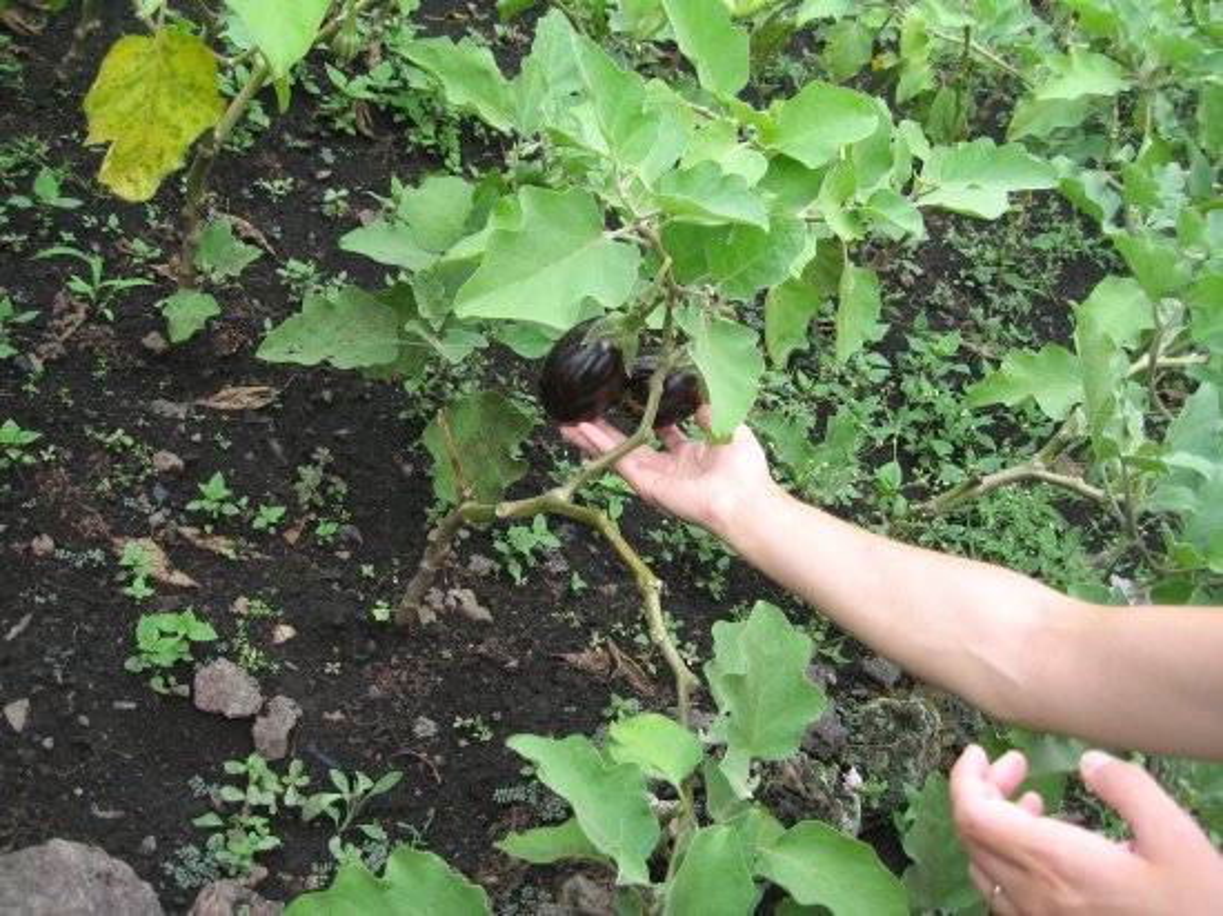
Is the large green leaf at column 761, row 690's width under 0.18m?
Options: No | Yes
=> Yes
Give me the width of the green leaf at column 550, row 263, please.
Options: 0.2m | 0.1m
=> 0.1m
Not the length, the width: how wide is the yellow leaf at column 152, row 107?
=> 0.1m
